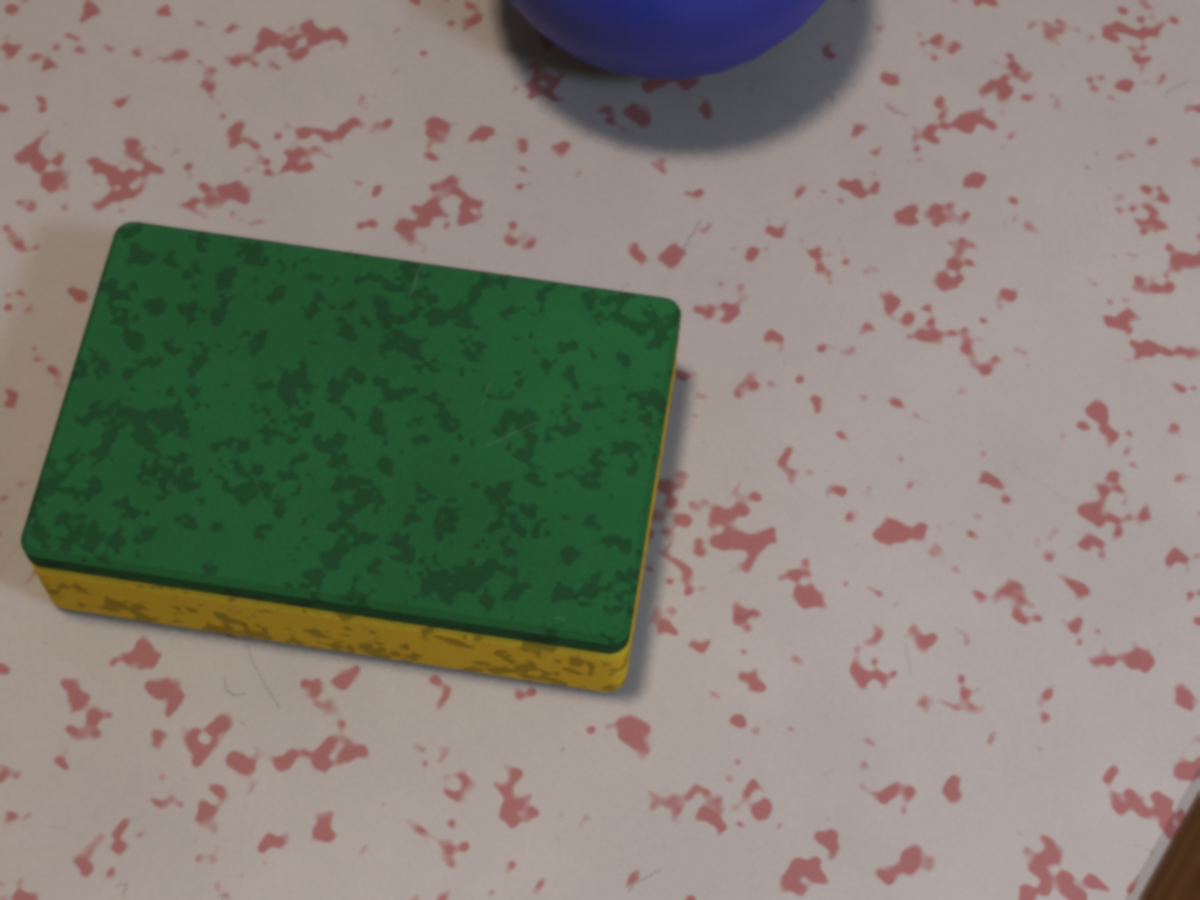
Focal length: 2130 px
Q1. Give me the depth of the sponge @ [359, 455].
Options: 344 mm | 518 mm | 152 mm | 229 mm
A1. 344 mm

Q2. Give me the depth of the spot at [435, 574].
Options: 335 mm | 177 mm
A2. 335 mm

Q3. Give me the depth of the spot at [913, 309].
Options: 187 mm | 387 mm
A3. 387 mm

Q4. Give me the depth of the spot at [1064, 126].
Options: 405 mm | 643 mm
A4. 405 mm

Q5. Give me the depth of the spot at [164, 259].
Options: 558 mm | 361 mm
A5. 361 mm

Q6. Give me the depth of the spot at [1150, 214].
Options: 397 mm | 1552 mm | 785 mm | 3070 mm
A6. 397 mm

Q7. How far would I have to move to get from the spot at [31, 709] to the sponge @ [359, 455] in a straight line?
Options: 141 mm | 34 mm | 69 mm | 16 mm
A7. 69 mm

